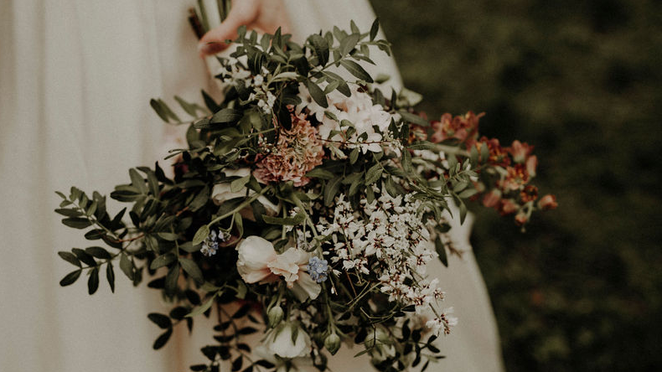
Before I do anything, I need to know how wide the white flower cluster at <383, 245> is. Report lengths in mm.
~84 mm
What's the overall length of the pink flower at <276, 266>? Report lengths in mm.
~82 mm
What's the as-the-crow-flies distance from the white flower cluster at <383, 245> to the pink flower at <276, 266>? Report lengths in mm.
~102 mm
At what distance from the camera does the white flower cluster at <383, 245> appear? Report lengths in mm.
~897 mm
